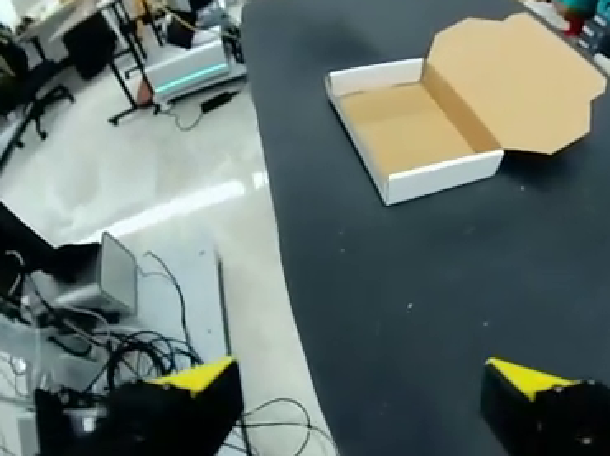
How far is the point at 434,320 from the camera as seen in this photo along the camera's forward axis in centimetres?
28.9

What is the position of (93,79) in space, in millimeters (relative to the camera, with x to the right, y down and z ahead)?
(-1879, -1249, 2373)

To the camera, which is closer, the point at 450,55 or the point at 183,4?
the point at 450,55

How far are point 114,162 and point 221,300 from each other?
114.5 cm

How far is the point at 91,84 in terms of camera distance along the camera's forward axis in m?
2.327

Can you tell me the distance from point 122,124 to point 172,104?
14.21 inches

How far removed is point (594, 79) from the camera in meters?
0.280

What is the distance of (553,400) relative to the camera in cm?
5.9

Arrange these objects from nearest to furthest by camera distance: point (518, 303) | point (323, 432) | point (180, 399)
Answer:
point (180, 399), point (518, 303), point (323, 432)

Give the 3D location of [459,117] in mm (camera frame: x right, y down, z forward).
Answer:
(192, -143, 391)

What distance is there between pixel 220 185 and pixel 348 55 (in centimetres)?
100.4

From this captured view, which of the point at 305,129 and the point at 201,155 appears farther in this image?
the point at 201,155

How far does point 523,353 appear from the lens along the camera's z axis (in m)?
0.255

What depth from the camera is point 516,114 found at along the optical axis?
1.074ft

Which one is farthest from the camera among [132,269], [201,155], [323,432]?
[201,155]

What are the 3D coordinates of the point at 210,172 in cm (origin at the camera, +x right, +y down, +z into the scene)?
(-42.4, -24.5, 147.9)

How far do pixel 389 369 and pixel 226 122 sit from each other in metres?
1.586

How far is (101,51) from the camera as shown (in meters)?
2.260

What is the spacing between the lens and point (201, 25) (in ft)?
5.446

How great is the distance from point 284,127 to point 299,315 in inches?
10.02

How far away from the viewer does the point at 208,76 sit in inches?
65.79

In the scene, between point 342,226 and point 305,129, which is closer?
point 342,226

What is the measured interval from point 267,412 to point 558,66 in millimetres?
1060
